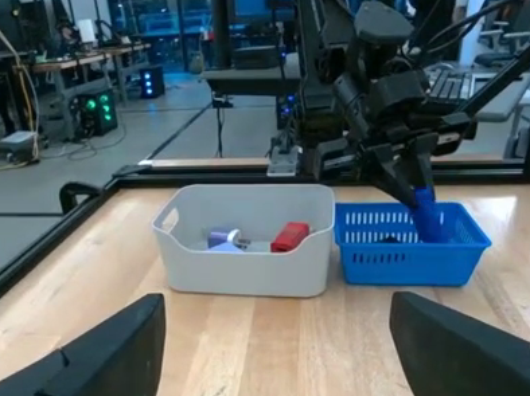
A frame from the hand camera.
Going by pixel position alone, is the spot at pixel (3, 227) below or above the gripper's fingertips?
The spot at pixel (3, 227) appears above the gripper's fingertips in the frame.
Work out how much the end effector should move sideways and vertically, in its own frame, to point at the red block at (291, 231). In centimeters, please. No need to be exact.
You'd move 5 centimeters to the right and 12 centimeters down.
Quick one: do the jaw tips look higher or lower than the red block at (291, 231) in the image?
In the image, the jaw tips appear lower than the red block at (291, 231).
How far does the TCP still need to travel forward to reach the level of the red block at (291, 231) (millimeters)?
Roughly 379 millimeters.
